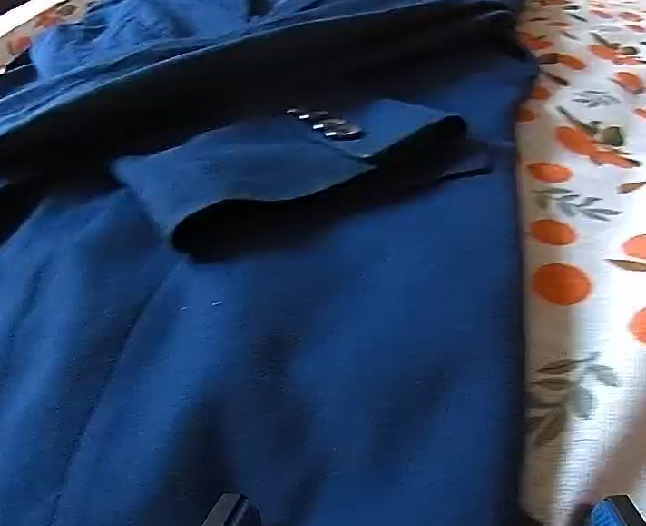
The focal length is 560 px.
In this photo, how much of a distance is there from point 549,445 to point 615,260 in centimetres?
8.6

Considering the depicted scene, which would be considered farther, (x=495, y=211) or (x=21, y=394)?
(x=495, y=211)

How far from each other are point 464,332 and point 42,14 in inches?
25.92

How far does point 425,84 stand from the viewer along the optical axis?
0.31m

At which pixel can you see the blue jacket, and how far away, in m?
[212, 322], 0.158 m

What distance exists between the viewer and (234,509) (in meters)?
0.10

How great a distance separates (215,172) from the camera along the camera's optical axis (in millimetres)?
216

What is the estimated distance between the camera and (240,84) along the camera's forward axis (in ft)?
0.95

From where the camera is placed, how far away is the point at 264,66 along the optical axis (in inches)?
11.54

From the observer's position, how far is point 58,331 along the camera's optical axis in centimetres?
16.5

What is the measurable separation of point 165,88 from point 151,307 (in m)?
0.15

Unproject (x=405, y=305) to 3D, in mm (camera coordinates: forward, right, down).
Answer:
(160, 24, 12)

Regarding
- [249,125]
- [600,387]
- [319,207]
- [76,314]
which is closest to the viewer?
[600,387]

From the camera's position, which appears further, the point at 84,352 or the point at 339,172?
the point at 339,172

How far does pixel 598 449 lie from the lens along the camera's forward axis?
0.13 metres

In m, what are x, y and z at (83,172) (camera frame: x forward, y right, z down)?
(0.255, -0.118, -0.047)

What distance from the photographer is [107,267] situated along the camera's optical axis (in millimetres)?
187
